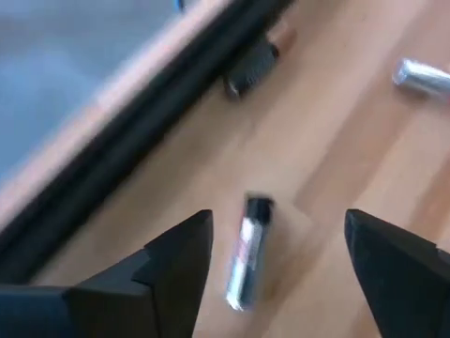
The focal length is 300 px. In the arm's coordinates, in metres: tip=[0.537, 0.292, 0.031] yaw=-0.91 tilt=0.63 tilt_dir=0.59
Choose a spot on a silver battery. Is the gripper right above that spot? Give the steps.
Silver battery: pixel (247, 253)
Spot straight below the gripper: (275, 232)
Error right in the image ≈ -0.014 m
Error up in the image ≈ -0.010 m
Image right, in the arm's axes = (cos(yaw), sin(yaw)) = (cos(-0.91), sin(-0.91)) = (0.614, -0.790)
Image up, in the arm's axes = (-sin(yaw), cos(yaw)) = (0.790, 0.614)
Move = error right · image right + error up · image up = -0.014 · (0.614, -0.790) + (-0.010) · (0.790, 0.614) = (-0.016, 0.005) m
Target = tip + move = (0.537, 0.292) + (-0.016, 0.005) = (0.521, 0.297) m
Distance to move = √((-0.016)² + 0.005²) = 0.017 m
Lined up (within 0.02 m)? 0.017 < 0.02, so yes
